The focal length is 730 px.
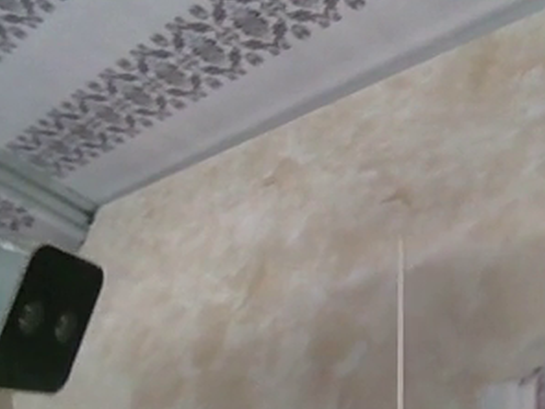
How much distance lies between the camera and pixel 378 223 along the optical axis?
1.433 feet

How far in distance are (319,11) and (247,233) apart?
17.1cm

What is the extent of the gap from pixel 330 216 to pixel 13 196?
552 mm

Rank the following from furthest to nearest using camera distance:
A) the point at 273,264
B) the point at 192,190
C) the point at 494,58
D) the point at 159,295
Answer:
the point at 192,190, the point at 159,295, the point at 273,264, the point at 494,58

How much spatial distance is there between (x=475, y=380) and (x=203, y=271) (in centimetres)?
31.1

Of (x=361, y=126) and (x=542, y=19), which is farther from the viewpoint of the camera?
(x=361, y=126)

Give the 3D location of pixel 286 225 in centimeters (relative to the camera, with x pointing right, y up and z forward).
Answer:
(1.1, -1.6, 52.3)

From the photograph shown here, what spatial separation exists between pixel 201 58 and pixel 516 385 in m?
0.475

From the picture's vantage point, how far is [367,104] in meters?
0.526

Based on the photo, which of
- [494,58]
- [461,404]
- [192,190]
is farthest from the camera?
[192,190]

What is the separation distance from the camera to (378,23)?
1.759 feet

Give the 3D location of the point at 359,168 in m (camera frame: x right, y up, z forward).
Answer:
(0.059, 0.024, 0.487)

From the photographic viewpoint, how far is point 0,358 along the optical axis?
0.202 m

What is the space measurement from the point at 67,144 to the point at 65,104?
78mm

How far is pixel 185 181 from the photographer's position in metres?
0.718

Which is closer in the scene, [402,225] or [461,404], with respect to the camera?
[461,404]

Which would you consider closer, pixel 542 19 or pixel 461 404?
pixel 461 404

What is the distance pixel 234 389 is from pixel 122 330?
21.5 centimetres

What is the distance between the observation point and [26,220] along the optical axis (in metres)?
0.929

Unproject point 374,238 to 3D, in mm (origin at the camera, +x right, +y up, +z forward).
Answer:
(61, -20, 433)

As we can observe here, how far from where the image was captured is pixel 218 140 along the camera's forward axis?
2.331ft

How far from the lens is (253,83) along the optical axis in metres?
0.648

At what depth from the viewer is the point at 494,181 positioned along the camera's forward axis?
0.375 metres
